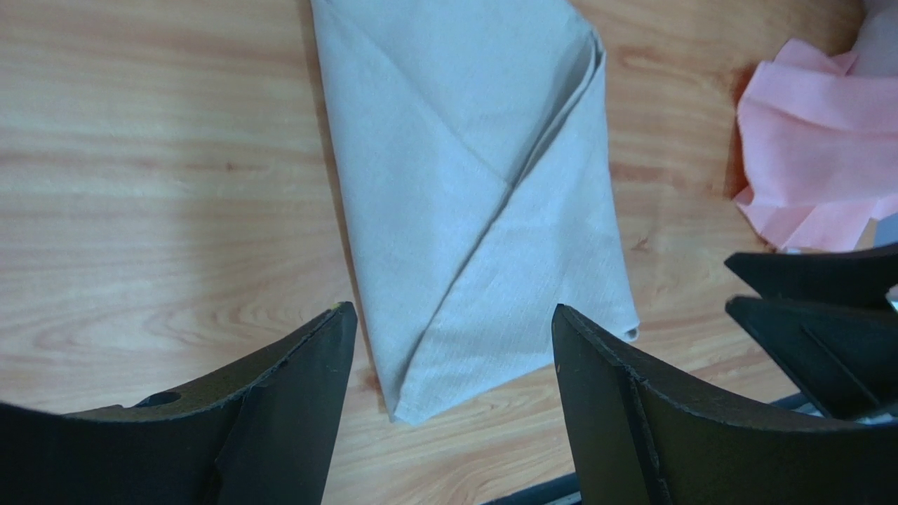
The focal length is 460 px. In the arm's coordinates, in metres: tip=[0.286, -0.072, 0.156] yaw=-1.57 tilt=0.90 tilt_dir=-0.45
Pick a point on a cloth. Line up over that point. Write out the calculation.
Cloth: pixel (463, 79)
Where the gripper would land: (338, 267)
Gap right in the image ~ 0.082 m
Gap up in the image ~ 0.121 m
Image right, in the arm's axes = (cos(yaw), sin(yaw)) = (cos(-1.57), sin(-1.57)) = (0.001, -1.000)
Image up, in the arm's axes = (-sin(yaw), cos(yaw)) = (1.000, 0.001)
Move = gap right * image right + gap up * image up = 0.082 * (0.001, -1.000) + 0.121 * (1.000, 0.001) = (0.121, -0.082) m
Goal = tip + move = (0.286, -0.072) + (0.121, -0.082) = (0.407, -0.154) m
Distance to move = sqrt(0.121**2 + (-0.082)**2) = 0.146 m
Lined up before the move (within 0.02 m)? 0.146 >= 0.02, so no
